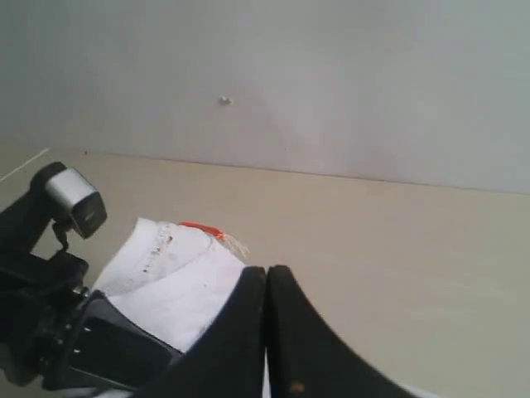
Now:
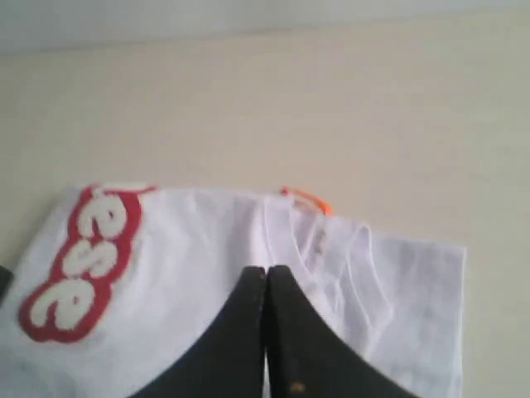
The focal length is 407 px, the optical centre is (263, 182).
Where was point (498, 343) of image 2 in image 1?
out of view
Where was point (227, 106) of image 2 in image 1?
[326, 239]
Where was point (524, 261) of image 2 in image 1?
out of view
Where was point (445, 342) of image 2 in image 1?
out of view
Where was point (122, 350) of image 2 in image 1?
out of view
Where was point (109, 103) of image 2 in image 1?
[224, 215]
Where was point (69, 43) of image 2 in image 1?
[200, 159]
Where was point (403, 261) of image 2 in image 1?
out of view
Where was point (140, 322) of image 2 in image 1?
out of view
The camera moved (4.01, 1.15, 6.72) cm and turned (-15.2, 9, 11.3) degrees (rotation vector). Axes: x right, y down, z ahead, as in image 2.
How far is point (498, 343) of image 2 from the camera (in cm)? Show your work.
In image 1: out of view, so can't triangulate
Estimated depth ≈ 25.5 cm
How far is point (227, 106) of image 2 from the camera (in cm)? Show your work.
In image 1: (326, 239)
Lens distortion: small
Without the rotation = (326, 239) rotated by (15.2, -9, -11.3) degrees = (261, 124)
Shift in x = 261 - 227 = 34 px
Pixels from centre = 261 - 263 = -2 px
Depth = (focal length · move right - pixels from centre · move ahead) / shift = (407 · 4.01 - (-2) · 6.72) / 34 = (1632.07 - (-13.44)) / 34 = 1645.51 / 34 = 48.4 cm
